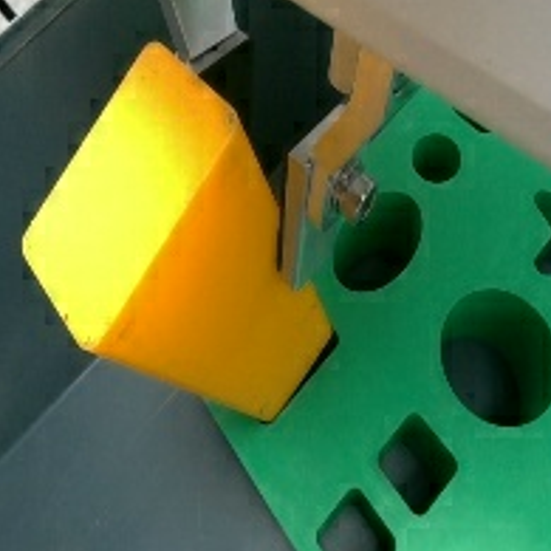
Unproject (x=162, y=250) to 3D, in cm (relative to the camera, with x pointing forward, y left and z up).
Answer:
(11.0, 2.9, 0.5)

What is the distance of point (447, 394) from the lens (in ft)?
0.713

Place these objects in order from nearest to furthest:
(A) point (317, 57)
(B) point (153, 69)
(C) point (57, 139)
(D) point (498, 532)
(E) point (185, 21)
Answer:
1. (B) point (153, 69)
2. (E) point (185, 21)
3. (D) point (498, 532)
4. (C) point (57, 139)
5. (A) point (317, 57)

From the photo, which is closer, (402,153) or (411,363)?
(411,363)

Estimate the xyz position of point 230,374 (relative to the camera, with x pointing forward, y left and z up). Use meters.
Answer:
(0.167, 0.017, -0.028)

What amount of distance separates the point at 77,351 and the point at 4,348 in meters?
0.046

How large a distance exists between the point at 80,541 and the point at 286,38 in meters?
0.277

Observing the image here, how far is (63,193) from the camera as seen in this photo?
4.61 inches

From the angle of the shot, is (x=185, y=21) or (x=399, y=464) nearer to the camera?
(x=185, y=21)

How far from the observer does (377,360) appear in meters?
0.227

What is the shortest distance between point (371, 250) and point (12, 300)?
226 millimetres

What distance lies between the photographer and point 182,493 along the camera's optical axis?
0.263 m

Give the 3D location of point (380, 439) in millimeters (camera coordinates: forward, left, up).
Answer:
(213, -50, -59)

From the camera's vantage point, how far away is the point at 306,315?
0.195 m

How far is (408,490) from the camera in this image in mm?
248

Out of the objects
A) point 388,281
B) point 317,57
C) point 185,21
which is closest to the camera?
point 185,21

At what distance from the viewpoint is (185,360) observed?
5.52 inches

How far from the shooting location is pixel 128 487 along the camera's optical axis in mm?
267

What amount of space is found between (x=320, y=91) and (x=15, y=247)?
0.224 m

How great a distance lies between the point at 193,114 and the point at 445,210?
6.99 inches

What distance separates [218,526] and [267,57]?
225 mm

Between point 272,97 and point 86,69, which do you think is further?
point 272,97

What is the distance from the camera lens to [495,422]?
0.842ft
